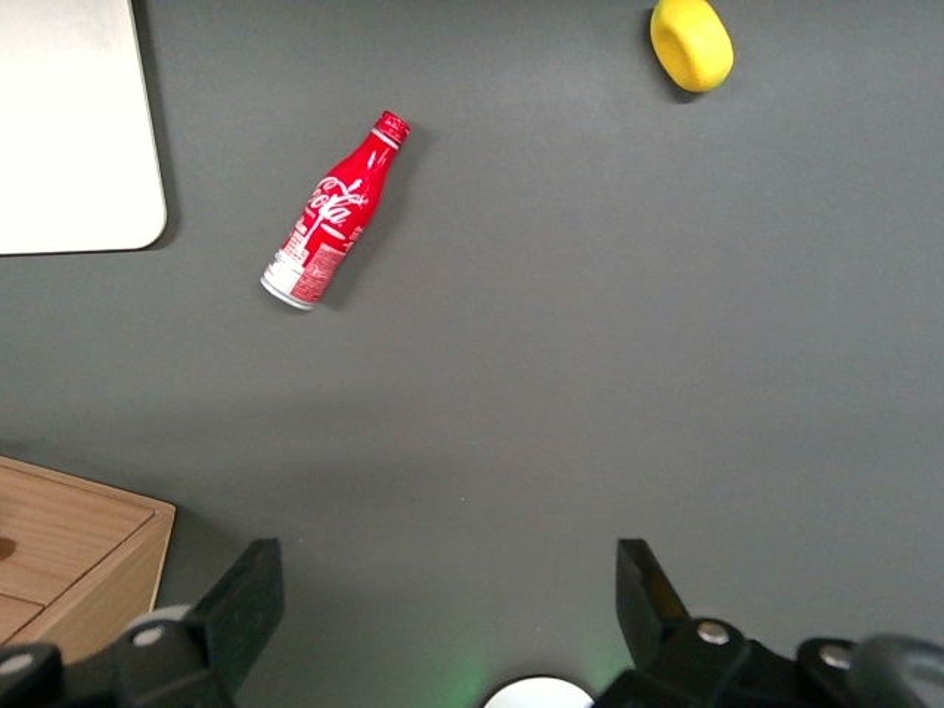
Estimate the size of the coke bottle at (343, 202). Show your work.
Real size ≈ 18.5 cm
Edge pixels: (282, 299), (398, 117)
Size in the image = √((398 − 282)² + (299 − 117)²) = 216 px
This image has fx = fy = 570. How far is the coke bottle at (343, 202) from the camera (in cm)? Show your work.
Distance from the camera = focal length × real size / size in the image = 570 × 18.5 / 216 = 48.8 cm
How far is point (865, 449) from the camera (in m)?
0.596
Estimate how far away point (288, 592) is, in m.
0.611
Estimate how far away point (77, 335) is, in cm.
54.1
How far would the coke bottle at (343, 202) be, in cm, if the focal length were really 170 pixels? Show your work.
Distance from the camera = focal length × real size / size in the image = 170 × 18.5 / 216 = 14.6 cm
